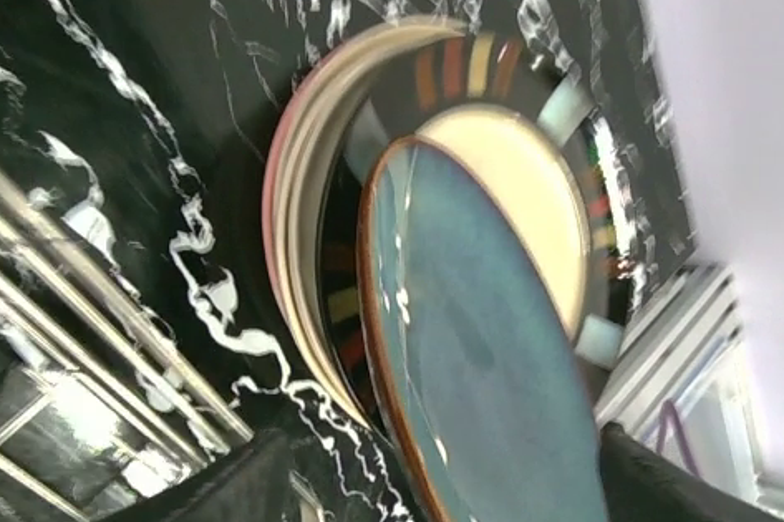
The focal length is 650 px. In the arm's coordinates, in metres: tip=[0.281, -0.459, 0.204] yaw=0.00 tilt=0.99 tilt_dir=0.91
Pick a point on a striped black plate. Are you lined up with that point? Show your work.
Striped black plate: at (471, 77)
Where the gripper would land if lowered straight down: (160, 352)
Error right in the image ≈ 0.127 m
Error up in the image ≈ 0.129 m
Image right, in the arm's axes = (cos(yaw), sin(yaw)) = (cos(0.00), sin(0.00)) = (1.000, 0.000)
Image up, in the arm's axes = (-sin(yaw), cos(yaw)) = (0.000, 1.000)
Move = error right × image right + error up × image up = 0.127 × (1.000, 0.000) + 0.129 × (0.000, 1.000) = (0.127, 0.129) m
Target = tip + move = (0.281, -0.459) + (0.127, 0.129) = (0.408, -0.330) m
Length of the move = √(0.127² + 0.129²) = 0.181 m
Lined up (within 0.02 m)? 0.181 ≥ 0.02, so no
